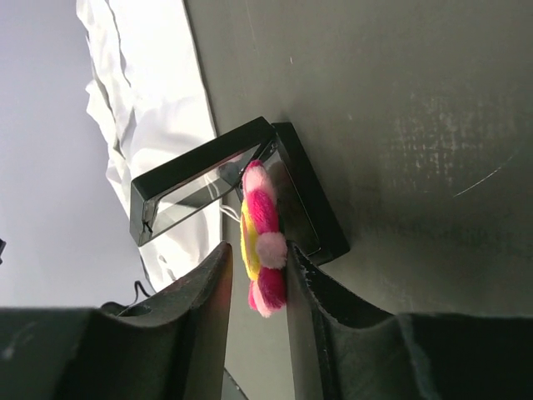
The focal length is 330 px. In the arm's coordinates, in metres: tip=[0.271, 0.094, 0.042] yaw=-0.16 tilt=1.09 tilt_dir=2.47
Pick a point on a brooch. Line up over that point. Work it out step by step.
Brooch: at (262, 237)
Spot straight below the gripper: (297, 234)
Gap right in the image ≈ 0.017 m, after correcting for the viewing angle (in raw pixels, the point is left of the landing spot)
Gap up in the image ≈ 0.015 m
Image right, in the arm's axes = (cos(yaw), sin(yaw)) = (cos(-0.16), sin(-0.16)) = (0.987, -0.159)
Image up, in the arm's axes = (-sin(yaw), cos(yaw)) = (0.159, 0.987)
Move = gap right × image right + gap up × image up = 0.017 × (0.987, -0.159) + 0.015 × (0.159, 0.987) = (0.019, 0.012) m
New position = tip + move = (0.271, 0.094) + (0.019, 0.012) = (0.290, 0.106) m
Length of the move = √(0.019² + 0.012²) = 0.022 m
Lined up already (within 0.02 m)? 0.022 ≥ 0.02, so no
